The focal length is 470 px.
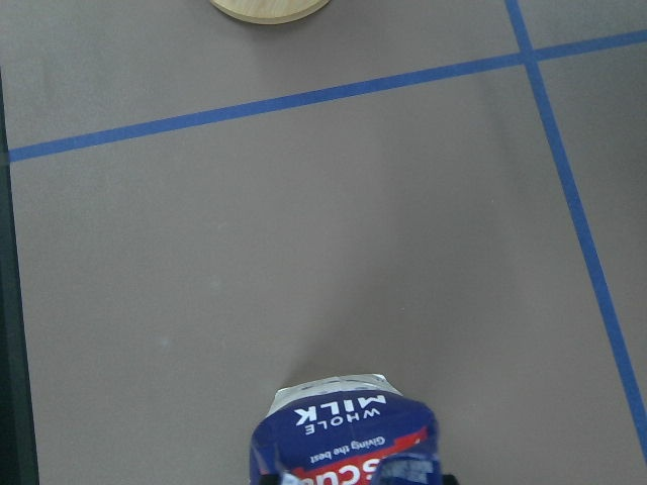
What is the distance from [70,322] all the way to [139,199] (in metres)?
0.096

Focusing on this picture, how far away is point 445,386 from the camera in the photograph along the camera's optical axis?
316 mm

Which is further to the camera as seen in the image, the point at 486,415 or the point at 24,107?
the point at 24,107

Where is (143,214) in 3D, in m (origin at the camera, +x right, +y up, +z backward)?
(-0.128, 0.022, -0.334)

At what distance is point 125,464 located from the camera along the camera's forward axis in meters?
0.304

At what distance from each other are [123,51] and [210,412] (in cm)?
27.3

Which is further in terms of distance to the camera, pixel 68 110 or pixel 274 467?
pixel 68 110

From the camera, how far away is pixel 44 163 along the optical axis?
34.0 centimetres

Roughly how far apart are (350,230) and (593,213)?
0.577 feet

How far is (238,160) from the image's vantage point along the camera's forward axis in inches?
13.46

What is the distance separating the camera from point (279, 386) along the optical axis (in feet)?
1.032

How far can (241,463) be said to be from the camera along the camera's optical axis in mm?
305

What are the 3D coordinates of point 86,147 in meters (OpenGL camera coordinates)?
(-0.173, 0.072, -0.342)

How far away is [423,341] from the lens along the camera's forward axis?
0.321 meters

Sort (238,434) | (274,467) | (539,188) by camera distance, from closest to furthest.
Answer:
1. (274,467)
2. (238,434)
3. (539,188)

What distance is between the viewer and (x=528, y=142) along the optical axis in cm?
34.7

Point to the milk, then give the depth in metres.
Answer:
[344,435], 0.180 metres

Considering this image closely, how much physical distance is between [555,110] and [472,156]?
2.92 inches
